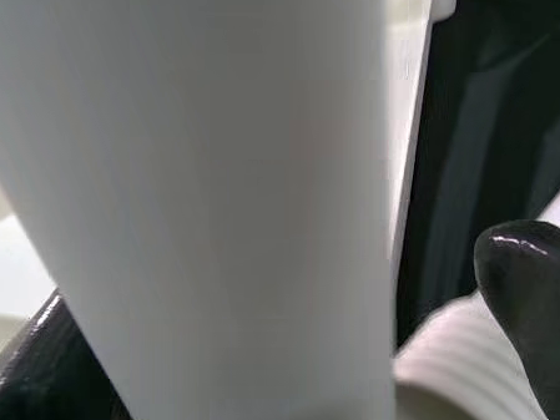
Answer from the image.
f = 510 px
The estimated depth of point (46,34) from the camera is 4 cm.
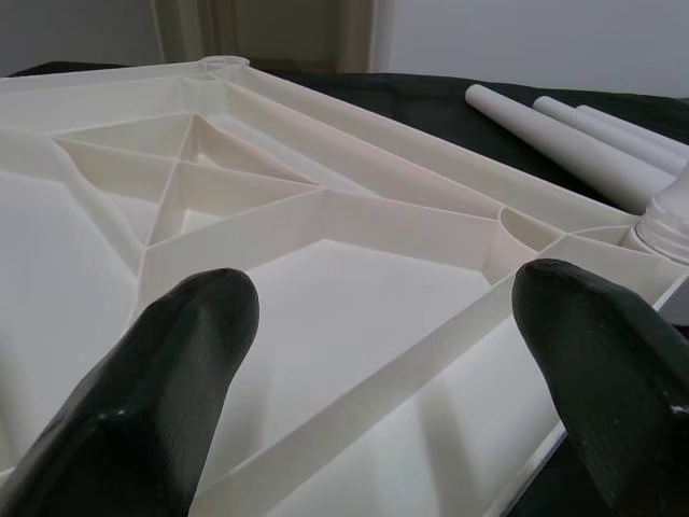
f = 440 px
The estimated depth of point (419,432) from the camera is 15 cm.
